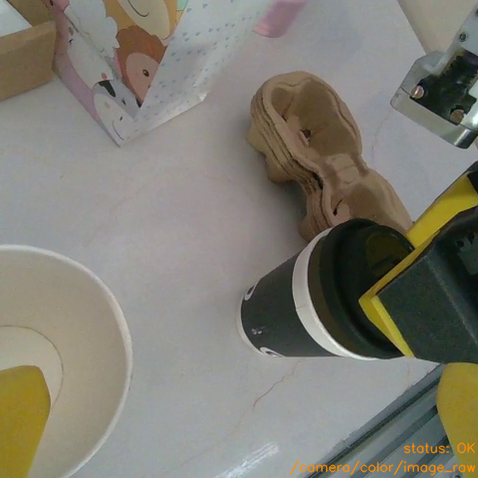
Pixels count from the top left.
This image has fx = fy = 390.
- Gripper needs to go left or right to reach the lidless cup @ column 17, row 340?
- left
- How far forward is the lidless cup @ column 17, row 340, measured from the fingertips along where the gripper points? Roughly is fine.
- around 11 cm
